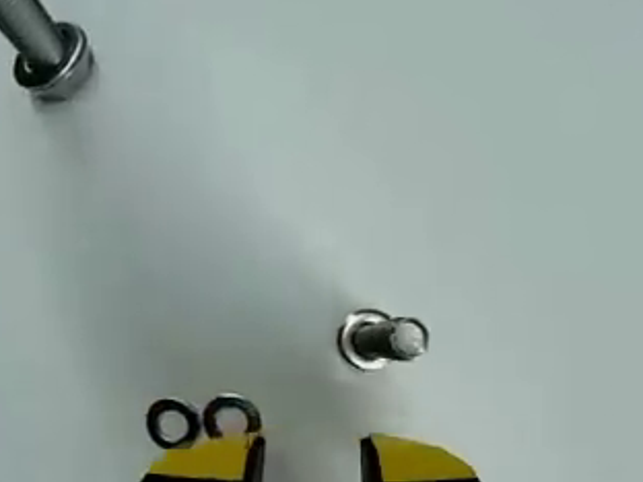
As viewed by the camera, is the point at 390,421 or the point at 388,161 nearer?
the point at 390,421

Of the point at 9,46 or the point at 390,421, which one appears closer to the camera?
the point at 390,421

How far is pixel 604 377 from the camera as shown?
14.5 centimetres

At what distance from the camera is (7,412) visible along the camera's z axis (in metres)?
0.129

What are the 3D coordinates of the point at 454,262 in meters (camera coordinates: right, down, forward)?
(0.048, 0.008, 0.152)

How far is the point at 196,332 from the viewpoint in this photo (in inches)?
5.58

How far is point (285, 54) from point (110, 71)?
0.078 m

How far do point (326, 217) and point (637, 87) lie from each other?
0.626 ft

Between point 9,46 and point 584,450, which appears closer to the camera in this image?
point 584,450

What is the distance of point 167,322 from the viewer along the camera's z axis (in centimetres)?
14.2

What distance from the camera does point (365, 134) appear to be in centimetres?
16.2

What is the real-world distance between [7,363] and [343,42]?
19.2cm

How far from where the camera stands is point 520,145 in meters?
0.166

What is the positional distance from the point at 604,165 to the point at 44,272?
0.795ft

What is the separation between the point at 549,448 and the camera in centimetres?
13.8

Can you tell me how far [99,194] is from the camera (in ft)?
0.497

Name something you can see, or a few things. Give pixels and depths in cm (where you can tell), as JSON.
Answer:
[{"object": "white round table", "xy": [472, 46], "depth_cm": 17.7}, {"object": "small threaded stud", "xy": [382, 340]}, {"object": "larger stud", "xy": [34, 33], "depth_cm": 12.6}]

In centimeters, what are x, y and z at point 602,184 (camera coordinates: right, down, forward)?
(12.6, -2.6, 16.5)
